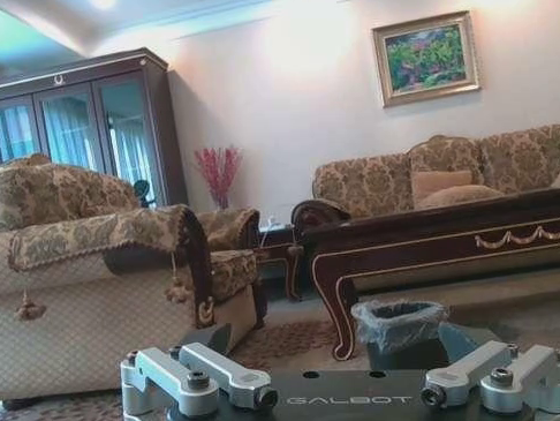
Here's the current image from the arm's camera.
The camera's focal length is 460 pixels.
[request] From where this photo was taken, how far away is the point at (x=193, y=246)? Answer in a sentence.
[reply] From the viewpoint of this photo, the point at (x=193, y=246) is 170.0 cm away.
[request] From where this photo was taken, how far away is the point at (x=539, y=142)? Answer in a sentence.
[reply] From the viewpoint of this photo, the point at (x=539, y=142) is 326.8 cm away.
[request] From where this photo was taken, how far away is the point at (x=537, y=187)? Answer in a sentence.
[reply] From the viewpoint of this photo, the point at (x=537, y=187) is 313.3 cm away.
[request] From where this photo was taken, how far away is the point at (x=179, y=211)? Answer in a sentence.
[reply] From the viewpoint of this photo, the point at (x=179, y=211) is 154.6 cm away.
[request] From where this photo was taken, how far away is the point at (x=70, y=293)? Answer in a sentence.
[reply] From the viewpoint of this photo, the point at (x=70, y=293) is 174.6 cm away.
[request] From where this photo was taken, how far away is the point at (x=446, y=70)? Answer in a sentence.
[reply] From the viewpoint of this photo, the point at (x=446, y=70) is 371.3 cm away.
